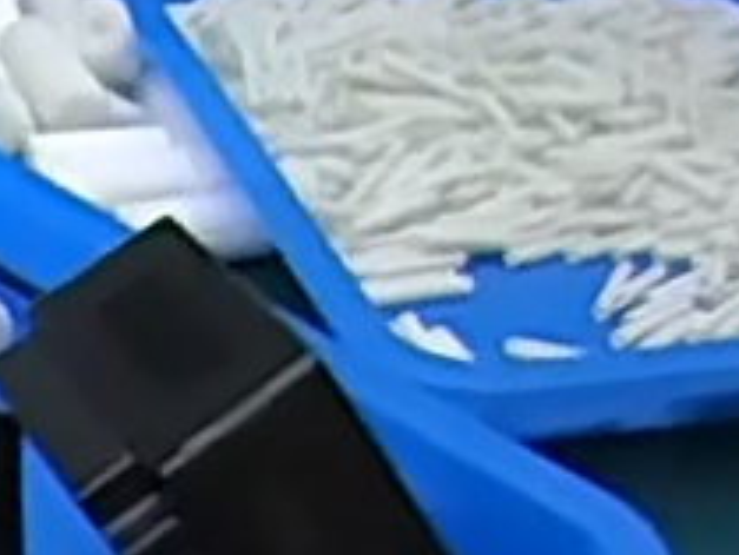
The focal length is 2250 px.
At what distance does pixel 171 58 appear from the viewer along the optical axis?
671mm

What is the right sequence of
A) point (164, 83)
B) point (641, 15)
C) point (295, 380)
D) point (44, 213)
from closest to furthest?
point (295, 380), point (44, 213), point (164, 83), point (641, 15)

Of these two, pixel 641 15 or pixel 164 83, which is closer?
pixel 164 83

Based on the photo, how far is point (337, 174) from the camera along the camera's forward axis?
645mm

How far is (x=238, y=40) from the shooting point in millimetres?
720

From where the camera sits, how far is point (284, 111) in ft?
2.209

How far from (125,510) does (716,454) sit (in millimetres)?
216

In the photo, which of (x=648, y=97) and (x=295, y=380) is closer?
(x=295, y=380)

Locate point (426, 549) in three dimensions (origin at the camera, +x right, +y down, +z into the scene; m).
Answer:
(0.010, 0.050, 0.409)

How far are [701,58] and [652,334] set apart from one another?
178mm

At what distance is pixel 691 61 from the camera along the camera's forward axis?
73.0cm

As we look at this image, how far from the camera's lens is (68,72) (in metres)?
0.671

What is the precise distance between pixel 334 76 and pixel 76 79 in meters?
0.081

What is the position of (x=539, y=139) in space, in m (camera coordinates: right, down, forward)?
(0.051, -0.042, 0.682)

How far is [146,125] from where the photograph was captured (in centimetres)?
66.6

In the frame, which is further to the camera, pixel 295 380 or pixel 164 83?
pixel 164 83

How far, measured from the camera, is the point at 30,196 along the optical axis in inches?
23.11

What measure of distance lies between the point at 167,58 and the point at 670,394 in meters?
0.202

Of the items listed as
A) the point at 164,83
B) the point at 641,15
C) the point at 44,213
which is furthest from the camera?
the point at 641,15

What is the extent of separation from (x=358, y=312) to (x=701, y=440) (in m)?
0.094

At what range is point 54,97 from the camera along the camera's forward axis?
67.0cm

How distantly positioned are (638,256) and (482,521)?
173 mm

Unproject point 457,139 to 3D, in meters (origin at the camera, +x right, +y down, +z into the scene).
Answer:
(0.026, -0.040, 0.665)
